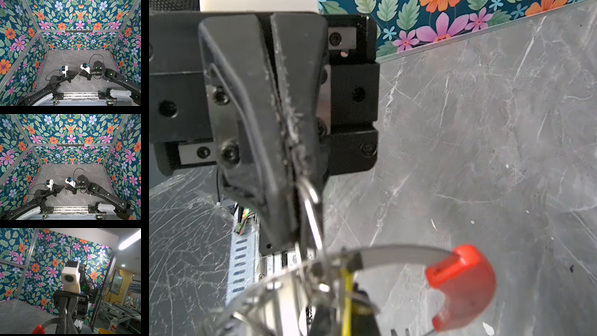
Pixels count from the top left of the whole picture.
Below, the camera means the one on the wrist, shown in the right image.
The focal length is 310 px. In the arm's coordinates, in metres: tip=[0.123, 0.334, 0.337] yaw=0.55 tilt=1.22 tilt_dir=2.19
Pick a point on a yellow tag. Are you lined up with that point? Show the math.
Yellow tag: pixel (347, 318)
Going straight down, the gripper lands at: (338, 307)
Gap right in the picture ≈ 0.005 m
Gap up in the picture ≈ -0.008 m
Picture right, in the arm's axes = (cos(yaw), sin(yaw)) = (cos(0.55), sin(0.55)) = (0.853, 0.523)
Picture up, in the arm's axes = (-sin(yaw), cos(yaw)) = (-0.523, 0.853)
Move = gap right × picture right + gap up × picture up = 0.005 × (0.853, 0.523) + (-0.008) × (-0.523, 0.853) = (0.008, -0.004) m
Target = tip + move = (0.123, 0.334) + (0.008, -0.004) = (0.131, 0.330) m
Length of the move = √(0.008² + (-0.004)²) = 0.009 m
Lined up (within 0.02 m)? 0.009 < 0.02, so yes
